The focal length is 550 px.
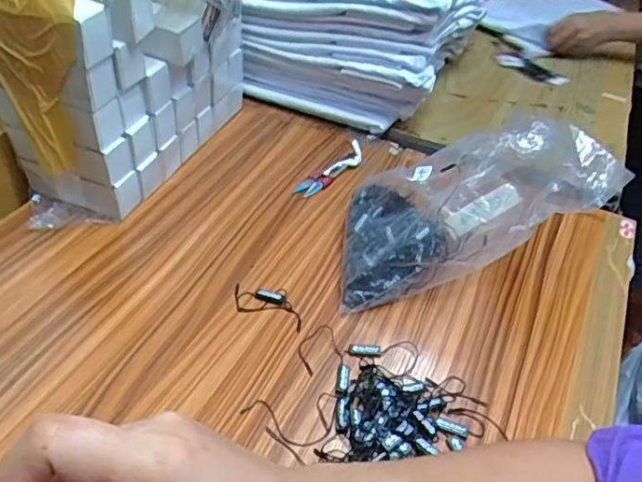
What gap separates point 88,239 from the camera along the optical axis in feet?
1.841

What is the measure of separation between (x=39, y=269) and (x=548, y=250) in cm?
53.1

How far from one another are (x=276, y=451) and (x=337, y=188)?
33.3 centimetres

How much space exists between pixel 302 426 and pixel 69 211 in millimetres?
353

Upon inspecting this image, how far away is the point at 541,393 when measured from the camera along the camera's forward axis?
0.471m

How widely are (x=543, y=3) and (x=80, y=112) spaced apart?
1.030 m

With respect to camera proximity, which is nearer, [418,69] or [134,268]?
[134,268]

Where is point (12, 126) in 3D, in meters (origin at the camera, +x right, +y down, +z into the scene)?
(-0.311, -0.115, 0.545)

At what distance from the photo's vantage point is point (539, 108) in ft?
2.700

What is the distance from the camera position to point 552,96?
891 millimetres

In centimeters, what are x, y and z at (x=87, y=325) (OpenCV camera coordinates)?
(-20.9, 7.5, 48.5)

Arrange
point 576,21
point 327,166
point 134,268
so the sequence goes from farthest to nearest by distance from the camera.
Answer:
point 576,21 > point 327,166 > point 134,268

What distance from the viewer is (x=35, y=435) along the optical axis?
0.542ft

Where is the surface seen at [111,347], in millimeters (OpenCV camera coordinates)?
(-180, 91, 467)

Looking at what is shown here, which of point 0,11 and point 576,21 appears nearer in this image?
point 0,11

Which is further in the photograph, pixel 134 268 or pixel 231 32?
pixel 231 32

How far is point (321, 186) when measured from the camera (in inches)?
25.66

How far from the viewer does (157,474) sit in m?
0.174

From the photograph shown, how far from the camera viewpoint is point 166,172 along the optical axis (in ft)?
2.101

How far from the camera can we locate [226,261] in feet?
1.812

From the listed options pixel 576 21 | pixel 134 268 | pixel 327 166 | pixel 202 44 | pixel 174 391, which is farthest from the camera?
pixel 576 21

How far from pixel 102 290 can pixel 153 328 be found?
7.6 cm

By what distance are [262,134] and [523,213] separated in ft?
1.206
